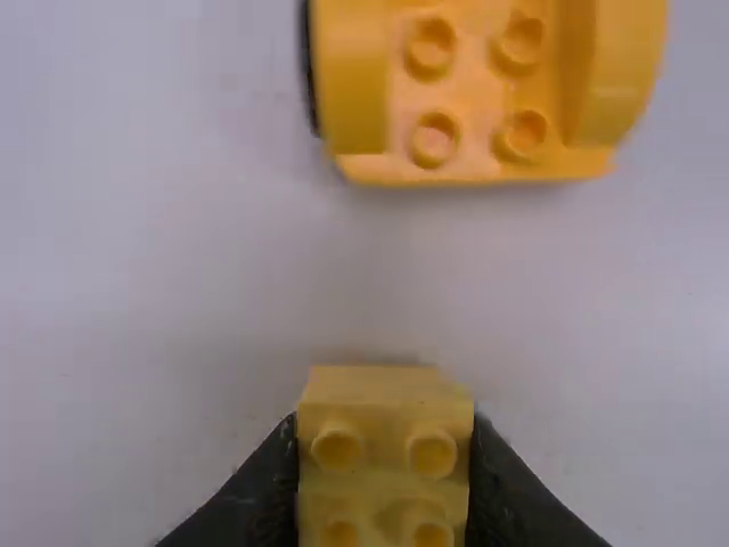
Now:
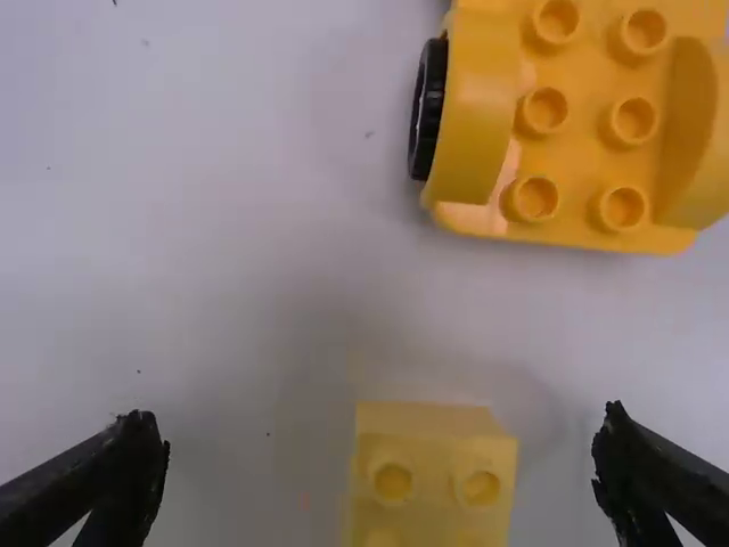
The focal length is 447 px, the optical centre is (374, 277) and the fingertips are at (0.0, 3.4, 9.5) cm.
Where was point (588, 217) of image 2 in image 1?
[495, 149]
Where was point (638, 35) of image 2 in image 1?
out of view
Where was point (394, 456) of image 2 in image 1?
[338, 426]
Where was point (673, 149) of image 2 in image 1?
[568, 63]
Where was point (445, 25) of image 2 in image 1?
out of view
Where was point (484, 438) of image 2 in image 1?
[430, 398]
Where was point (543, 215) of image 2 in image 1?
[448, 155]
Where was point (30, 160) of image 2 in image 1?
out of view
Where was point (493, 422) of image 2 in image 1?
[445, 382]
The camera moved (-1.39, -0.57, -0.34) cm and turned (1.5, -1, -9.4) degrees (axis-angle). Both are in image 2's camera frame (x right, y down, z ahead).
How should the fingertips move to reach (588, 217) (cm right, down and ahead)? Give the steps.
Same point in image 1: (495, 149)
Lens distortion: small
Without the rotation = (495, 149) rotated by (-1.5, 1, 9.4) degrees = (521, 183)
Parallax in x = 521 − 588 = -67 px
Pixels from centre = 521 − 374 = 147 px
Depth = (focal length × move right − pixels from centre × move ahead) / parallax = (447 × (-1.39) − 147 × (-0.34)) / (-67) = (-621.33 − (-49.98)) / (-67) = -571.35 / (-67) = 8.5 cm
Right of the camera = (x − centre x) × depth / focal length = (588 − 374) × 8.5 / 447 = 4.1 cm
Down from the camera = (y − centre y) × depth / focal length = (217 − 277) × 8.5 / 447 = -1.1 cm
From the fingertips = (right, down, depth) − fingertips = (4.1, -1.1, 8.5) − (0.0, 3.4, 9.5) = (4.1, -4.5, -1.0) cm
Is that point where the fingertips would close? no
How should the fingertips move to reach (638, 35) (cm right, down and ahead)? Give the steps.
Same point in image 1: out of view, so can't triangulate
Depth by eye ≈ 8.2 cm
Right of the camera = (x − centre x) × depth / focal length = (638 − 374) × 8.2 / 447 = 4.8 cm
Down from the camera = (y − centre y) × depth / focal length = (35 − 277) × 8.2 / 447 = -4.4 cm
From the fingertips = (right, down, depth) − fingertips = (4.8, -4.4, 8.2) − (0.0, 3.4, 9.5) = (4.8, -7.8, -1.3) cm
Is that point where the fingertips would close? no
